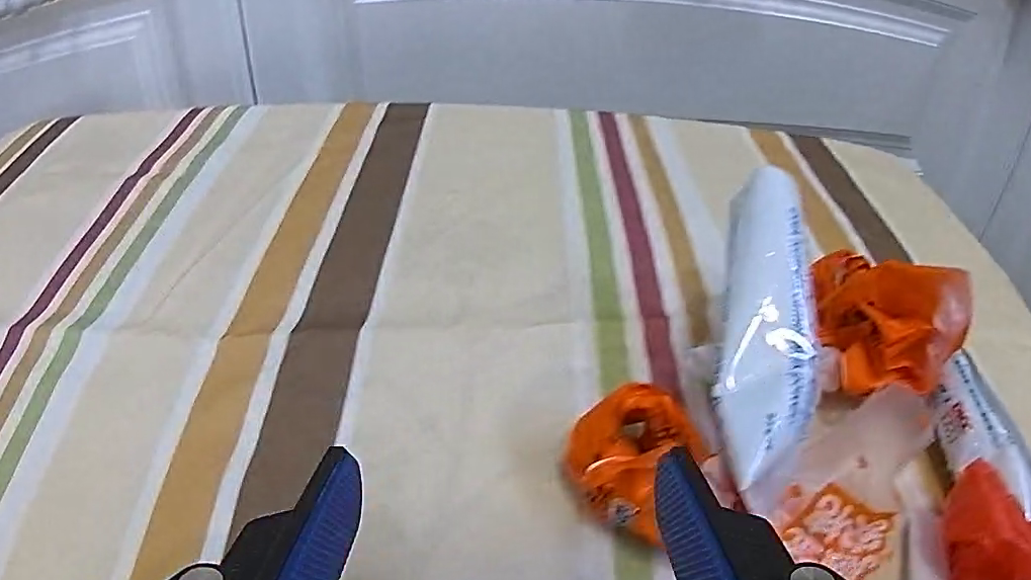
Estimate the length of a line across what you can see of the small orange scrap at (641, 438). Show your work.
Real size ≈ 4.6 cm
Edges: (597, 519), (668, 392)
Size in pixels = √((668 − 597)² + (519 − 392)²) = 145 px
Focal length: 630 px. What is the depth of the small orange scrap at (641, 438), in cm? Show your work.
Depth = focal length × real size ÷ size in pixels = 630 × 4.6 ÷ 145 = 20.0 cm
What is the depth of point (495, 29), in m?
0.479
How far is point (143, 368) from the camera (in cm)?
23.3
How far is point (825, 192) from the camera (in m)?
0.353
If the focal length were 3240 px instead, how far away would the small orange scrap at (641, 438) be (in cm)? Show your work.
Depth = focal length × real size ÷ size in pixels = 3240 × 4.6 ÷ 145 = 102.8 cm
